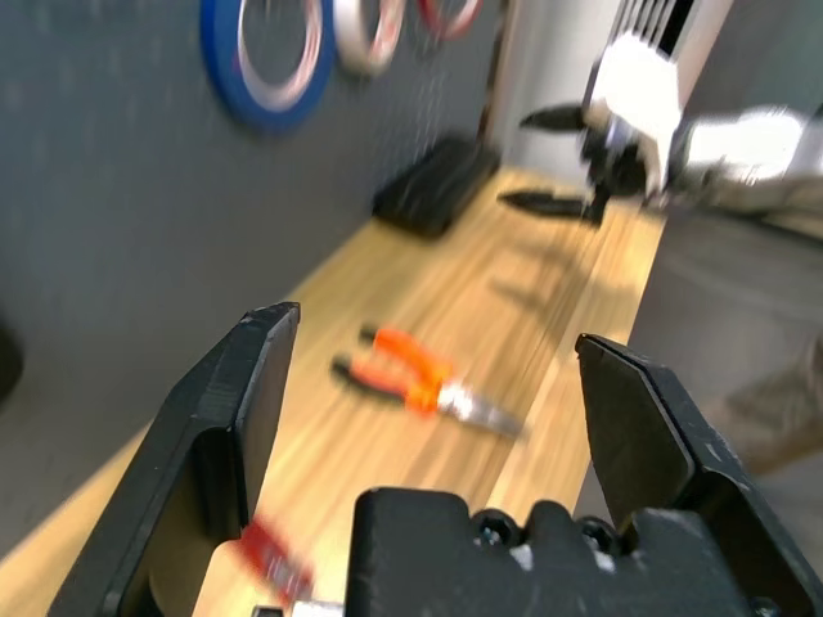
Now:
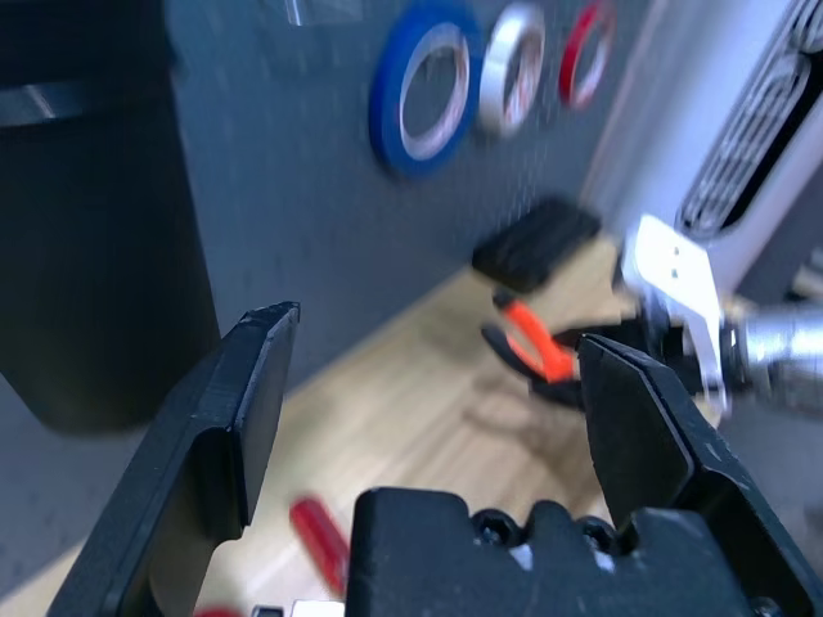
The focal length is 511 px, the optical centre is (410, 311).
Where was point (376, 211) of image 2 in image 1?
[242, 174]
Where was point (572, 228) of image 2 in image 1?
[472, 164]
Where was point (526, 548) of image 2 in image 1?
on the gripper
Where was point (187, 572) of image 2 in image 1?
on the gripper
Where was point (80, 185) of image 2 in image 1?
out of view
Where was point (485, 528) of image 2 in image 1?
on the gripper
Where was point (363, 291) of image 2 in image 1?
[249, 263]
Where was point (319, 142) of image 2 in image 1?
[147, 102]
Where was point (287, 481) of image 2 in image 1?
hidden
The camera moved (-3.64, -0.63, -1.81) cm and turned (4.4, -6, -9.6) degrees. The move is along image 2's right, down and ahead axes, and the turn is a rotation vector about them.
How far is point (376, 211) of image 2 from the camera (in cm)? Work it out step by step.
Match in image 1: (242, 174)
Lens distortion: small
Without the rotation = (242, 174) rotated by (-4.4, 6, 9.6) degrees = (322, 198)
Shift in x = 322 − 376 = -54 px
Pixels from centre = 322 − 410 = -88 px
Depth = (focal length × move right − pixels from centre × move ahead) ÷ shift = (511 × (-3.64) − (-88) × (-1.81)) ÷ (-54) = (-1860.04 − 159.28) ÷ (-54) = -2019.32 ÷ (-54) = 37.4 cm
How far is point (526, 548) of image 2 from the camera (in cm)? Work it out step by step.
Match in image 1: it moves with the camera, so can't triangulate
Depth ≈ 6.0 cm
